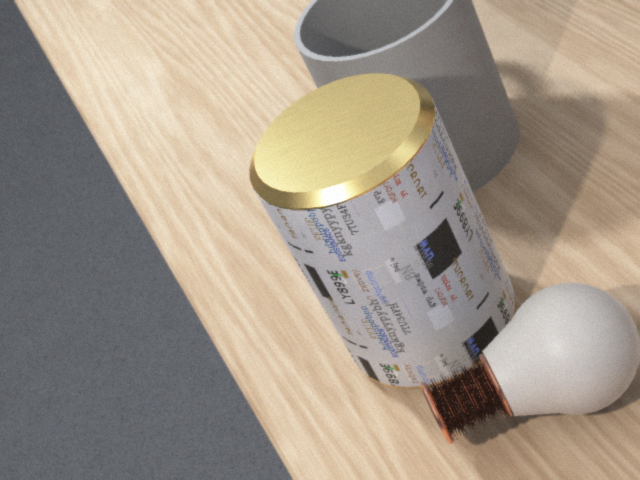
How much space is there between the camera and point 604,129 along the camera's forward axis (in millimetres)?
535

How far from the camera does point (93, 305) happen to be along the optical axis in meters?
1.705

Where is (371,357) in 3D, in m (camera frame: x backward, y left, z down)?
(-0.457, -0.021, 0.047)

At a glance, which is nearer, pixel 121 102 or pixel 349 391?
pixel 349 391

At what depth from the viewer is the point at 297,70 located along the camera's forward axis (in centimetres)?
68.8

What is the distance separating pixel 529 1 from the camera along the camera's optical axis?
0.640m

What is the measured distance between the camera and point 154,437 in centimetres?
144.7

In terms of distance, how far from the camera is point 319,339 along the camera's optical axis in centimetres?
51.0

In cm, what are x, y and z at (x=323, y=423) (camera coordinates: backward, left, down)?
(-47.3, -0.1, 7.6)

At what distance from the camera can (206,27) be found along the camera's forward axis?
0.778 meters

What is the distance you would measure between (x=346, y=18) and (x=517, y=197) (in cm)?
12.2

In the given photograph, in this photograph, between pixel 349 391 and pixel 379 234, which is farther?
pixel 349 391

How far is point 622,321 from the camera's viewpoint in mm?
401

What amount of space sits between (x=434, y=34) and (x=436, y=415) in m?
0.172

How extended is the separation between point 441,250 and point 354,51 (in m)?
0.178

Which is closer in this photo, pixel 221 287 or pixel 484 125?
pixel 484 125

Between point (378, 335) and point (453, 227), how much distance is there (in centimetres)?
5.3
